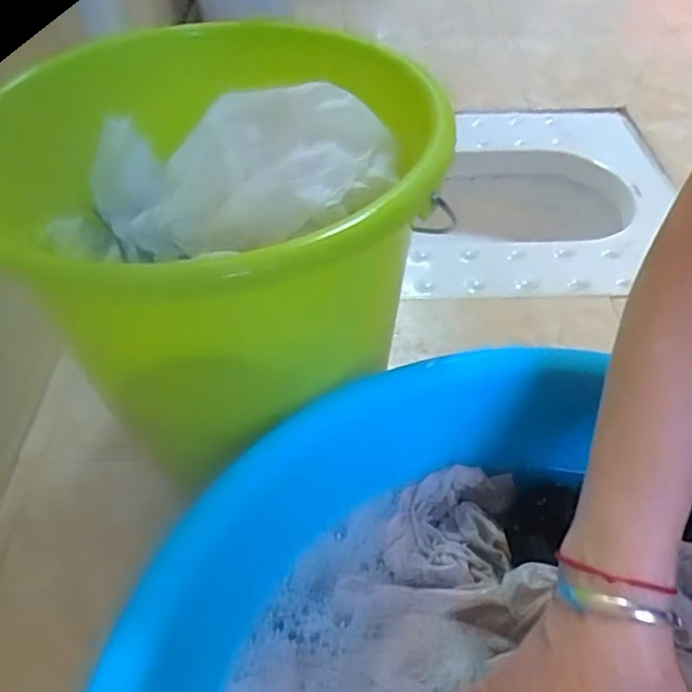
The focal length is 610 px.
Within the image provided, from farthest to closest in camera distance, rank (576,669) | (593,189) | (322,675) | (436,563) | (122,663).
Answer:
1. (593,189)
2. (436,563)
3. (322,675)
4. (122,663)
5. (576,669)

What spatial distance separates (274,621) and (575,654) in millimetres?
198

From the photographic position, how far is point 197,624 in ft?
1.22

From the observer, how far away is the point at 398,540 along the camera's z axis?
1.400 ft

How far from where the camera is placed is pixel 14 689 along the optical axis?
1.467 feet

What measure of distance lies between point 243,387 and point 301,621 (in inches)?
6.23

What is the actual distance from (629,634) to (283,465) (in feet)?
0.70

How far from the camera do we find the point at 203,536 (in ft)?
1.23

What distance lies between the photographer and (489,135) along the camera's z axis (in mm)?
953

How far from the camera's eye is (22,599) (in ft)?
1.56

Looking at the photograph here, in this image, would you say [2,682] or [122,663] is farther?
[2,682]

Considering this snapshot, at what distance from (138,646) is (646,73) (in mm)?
1188

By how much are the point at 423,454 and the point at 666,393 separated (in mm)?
196

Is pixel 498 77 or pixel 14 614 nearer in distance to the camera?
pixel 14 614

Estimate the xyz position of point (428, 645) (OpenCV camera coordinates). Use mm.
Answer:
(52, 188, 384)

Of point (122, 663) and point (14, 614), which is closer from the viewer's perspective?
point (122, 663)

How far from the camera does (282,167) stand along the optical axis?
40.5 centimetres

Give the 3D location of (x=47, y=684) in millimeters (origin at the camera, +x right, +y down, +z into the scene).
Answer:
(-222, 251, 453)

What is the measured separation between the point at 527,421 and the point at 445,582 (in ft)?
0.42

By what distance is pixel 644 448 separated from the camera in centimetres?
28.2

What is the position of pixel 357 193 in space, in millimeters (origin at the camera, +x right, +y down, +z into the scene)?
(8, -104, 417)

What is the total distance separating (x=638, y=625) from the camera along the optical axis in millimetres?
266

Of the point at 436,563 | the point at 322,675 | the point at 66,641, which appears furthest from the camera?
the point at 66,641
